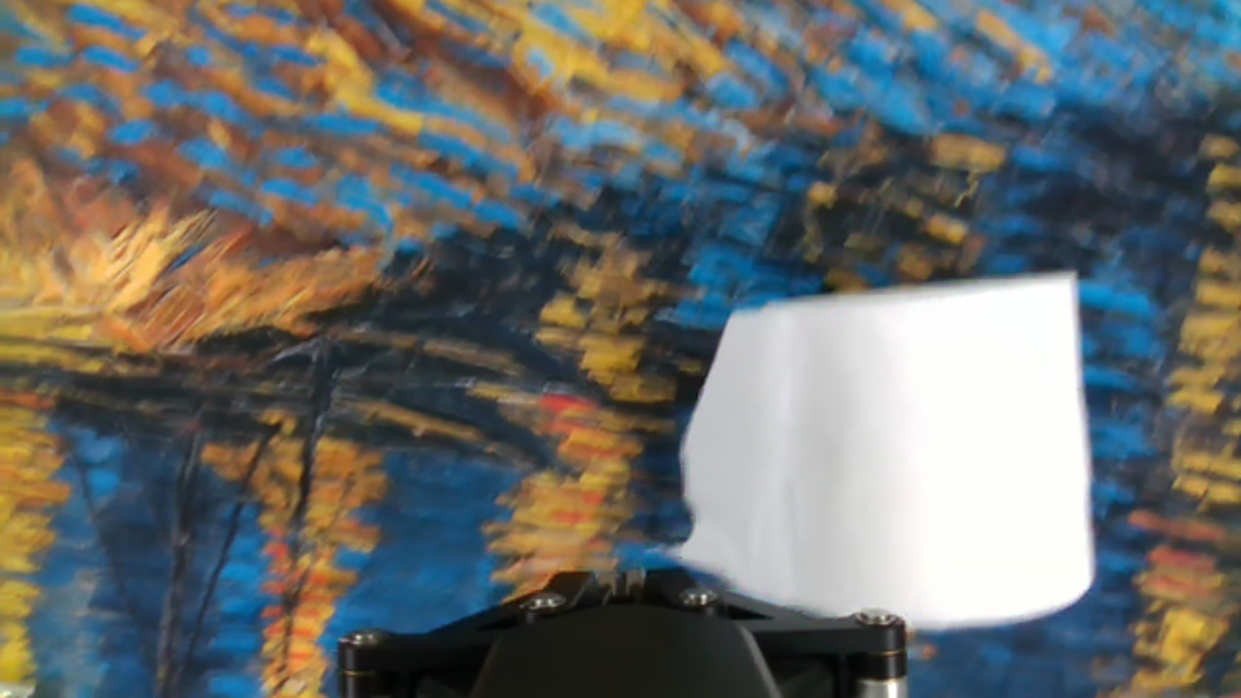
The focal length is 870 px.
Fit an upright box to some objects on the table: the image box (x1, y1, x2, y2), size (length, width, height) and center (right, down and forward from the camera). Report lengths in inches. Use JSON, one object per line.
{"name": "white paper piece", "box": [679, 275, 1094, 628], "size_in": [5.3, 4.4, 4.1], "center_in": [3.7, 1.4, 13.3]}

